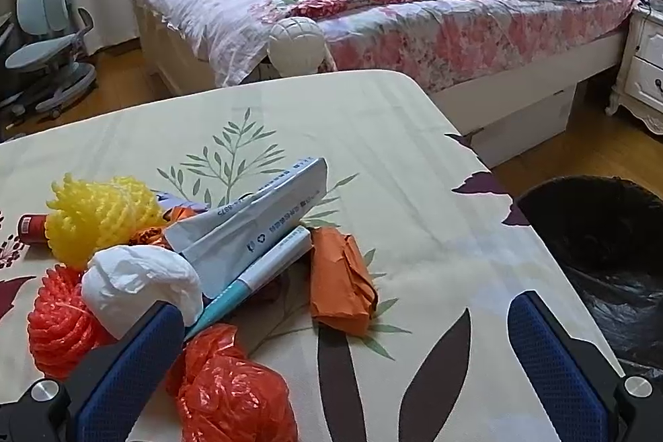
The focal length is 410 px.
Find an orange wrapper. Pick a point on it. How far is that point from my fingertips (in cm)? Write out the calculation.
Where the fingertips would meet: at (340, 294), depth ≈ 13.1 cm
Orange wrapper: at (340, 286), depth ≈ 20.4 cm
Ahead = object depth − fingertip depth = 20.4 − 13.1 = 7.3 cm
Right of the fingertips ≈ 0.0 cm
Down from the fingertips ≈ 1.5 cm
Straight-line distance = √(ahead² + right² + down²) = √(7.3² + 0.0² + 1.5²) = 7.5 cm
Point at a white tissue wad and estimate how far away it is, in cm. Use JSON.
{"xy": [124, 280], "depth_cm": 15.2}
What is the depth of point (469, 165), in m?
0.322
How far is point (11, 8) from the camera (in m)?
1.849
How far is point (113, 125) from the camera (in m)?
0.389
